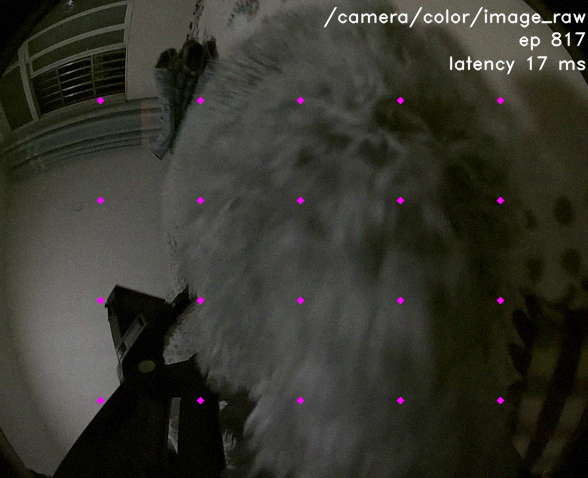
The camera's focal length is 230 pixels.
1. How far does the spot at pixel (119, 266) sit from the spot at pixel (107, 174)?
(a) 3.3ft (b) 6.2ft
a
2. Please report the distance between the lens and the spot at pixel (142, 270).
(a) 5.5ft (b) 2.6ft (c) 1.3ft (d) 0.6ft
a
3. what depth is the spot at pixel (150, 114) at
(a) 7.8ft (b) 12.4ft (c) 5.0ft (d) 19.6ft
c
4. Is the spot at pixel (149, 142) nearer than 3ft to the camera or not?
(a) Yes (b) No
b
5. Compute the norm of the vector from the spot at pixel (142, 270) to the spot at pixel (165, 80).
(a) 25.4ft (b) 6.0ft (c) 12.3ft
b
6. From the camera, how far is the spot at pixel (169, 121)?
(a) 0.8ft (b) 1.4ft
b
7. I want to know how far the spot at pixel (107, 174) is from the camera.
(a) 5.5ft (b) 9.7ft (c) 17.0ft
a
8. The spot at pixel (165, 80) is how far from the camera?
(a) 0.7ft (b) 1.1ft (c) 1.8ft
b
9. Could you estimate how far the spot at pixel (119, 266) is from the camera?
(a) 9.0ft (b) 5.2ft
b
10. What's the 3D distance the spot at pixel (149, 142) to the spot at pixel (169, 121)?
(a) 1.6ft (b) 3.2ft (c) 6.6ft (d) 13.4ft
c
